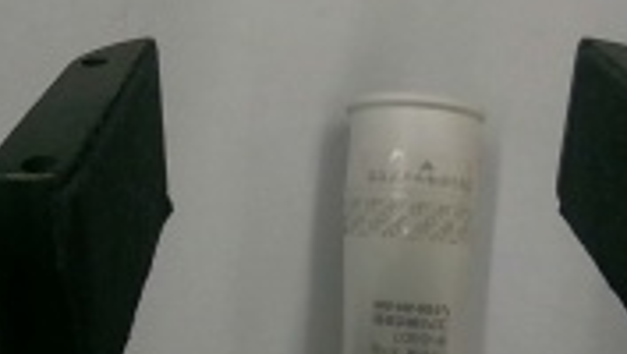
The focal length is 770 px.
more distant of the white tube near (412, 327) / pixel (621, 207): the white tube near (412, 327)
pixel (249, 33) observed depth: 16.4 cm
nearer of pixel (586, 210) and pixel (324, 189): pixel (586, 210)
depth to pixel (511, 253): 15.9 cm
depth separation pixel (100, 161) to pixel (263, 334): 7.4 cm
